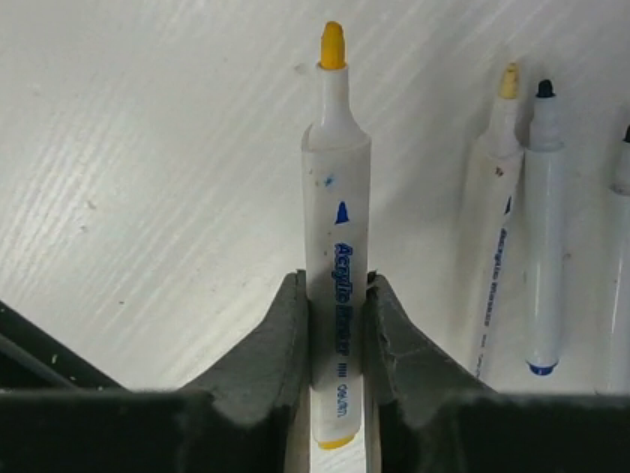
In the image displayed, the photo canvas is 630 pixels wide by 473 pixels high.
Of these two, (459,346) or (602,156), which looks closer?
(602,156)

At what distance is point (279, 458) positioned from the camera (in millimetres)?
66

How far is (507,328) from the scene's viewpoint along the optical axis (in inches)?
6.62

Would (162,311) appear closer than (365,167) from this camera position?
No

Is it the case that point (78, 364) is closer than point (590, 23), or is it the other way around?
point (590, 23)

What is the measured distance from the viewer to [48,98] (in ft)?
0.555

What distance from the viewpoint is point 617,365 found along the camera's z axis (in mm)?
161

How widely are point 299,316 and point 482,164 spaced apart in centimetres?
6.0

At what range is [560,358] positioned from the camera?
0.170 metres

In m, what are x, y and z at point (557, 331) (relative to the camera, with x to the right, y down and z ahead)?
(0.068, 0.026, 0.160)

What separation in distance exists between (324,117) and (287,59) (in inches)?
1.58

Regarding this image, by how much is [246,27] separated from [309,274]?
0.063 metres

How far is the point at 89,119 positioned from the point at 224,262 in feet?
0.188

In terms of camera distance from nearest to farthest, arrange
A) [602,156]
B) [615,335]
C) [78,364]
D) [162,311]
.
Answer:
[602,156], [615,335], [162,311], [78,364]

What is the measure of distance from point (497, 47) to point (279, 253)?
8.5 cm

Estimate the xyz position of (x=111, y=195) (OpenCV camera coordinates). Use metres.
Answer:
(-0.062, -0.013, 0.183)

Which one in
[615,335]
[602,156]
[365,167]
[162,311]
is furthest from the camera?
[162,311]

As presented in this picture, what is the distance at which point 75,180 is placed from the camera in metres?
0.183

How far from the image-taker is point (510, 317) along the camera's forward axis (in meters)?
0.166

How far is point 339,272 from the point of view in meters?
0.123

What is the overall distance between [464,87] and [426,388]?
0.082 metres

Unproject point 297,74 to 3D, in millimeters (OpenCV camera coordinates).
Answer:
(-4, -40, 145)

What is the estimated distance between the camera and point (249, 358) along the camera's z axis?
0.093 meters
